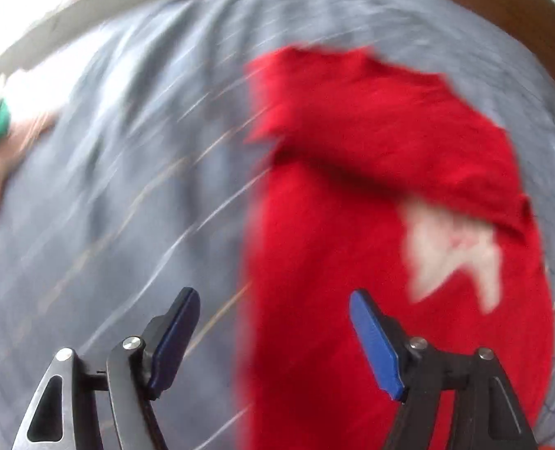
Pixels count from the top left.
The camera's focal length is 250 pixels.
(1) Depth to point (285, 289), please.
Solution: 6 inches
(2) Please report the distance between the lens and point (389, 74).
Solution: 11 inches
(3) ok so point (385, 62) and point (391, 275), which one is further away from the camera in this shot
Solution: Point (385, 62)
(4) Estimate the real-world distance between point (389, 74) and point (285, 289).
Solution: 12 inches
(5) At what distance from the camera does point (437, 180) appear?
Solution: 8 inches
